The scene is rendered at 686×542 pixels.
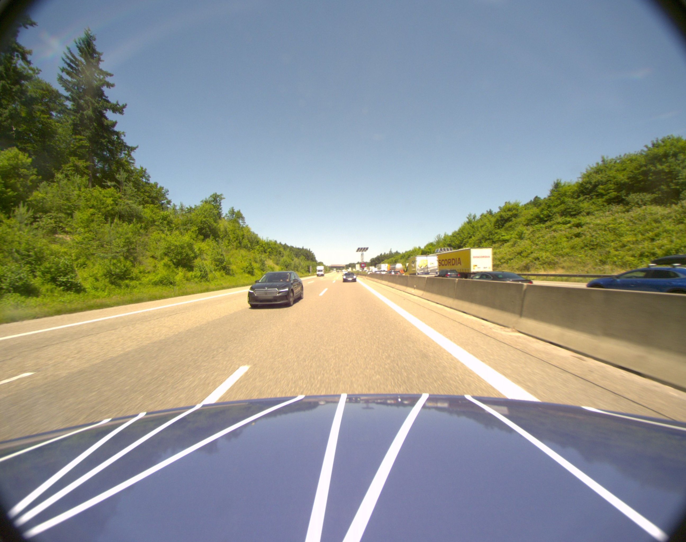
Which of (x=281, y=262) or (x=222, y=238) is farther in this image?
(x=281, y=262)

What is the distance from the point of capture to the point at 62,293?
13578mm

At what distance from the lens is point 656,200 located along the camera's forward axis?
26447 millimetres

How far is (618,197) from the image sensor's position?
30986mm

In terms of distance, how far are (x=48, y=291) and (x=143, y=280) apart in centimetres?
670

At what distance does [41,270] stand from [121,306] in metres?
5.37

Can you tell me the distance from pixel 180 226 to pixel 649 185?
58.7m

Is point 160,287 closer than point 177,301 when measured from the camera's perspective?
No

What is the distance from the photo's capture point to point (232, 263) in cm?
3621

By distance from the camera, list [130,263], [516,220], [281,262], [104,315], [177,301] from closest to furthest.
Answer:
[104,315]
[177,301]
[130,263]
[516,220]
[281,262]

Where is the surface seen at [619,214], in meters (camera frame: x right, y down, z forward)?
(31.00, -6.62, 27.15)

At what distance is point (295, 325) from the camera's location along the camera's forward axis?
750 centimetres

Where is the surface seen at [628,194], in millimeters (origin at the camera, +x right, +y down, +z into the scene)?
(35356, -9803, 29932)

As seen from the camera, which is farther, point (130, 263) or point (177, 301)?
point (130, 263)

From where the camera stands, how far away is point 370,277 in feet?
133

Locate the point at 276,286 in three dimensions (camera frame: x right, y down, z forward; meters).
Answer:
(-3.00, 0.57, 10.68)

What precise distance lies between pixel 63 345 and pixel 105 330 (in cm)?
173

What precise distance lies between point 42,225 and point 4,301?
921 centimetres

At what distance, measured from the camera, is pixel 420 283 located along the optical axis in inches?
533

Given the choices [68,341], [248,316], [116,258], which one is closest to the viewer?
[68,341]

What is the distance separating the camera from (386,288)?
20.2 metres

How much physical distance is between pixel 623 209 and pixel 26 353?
154 feet

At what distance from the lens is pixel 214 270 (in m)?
30.8
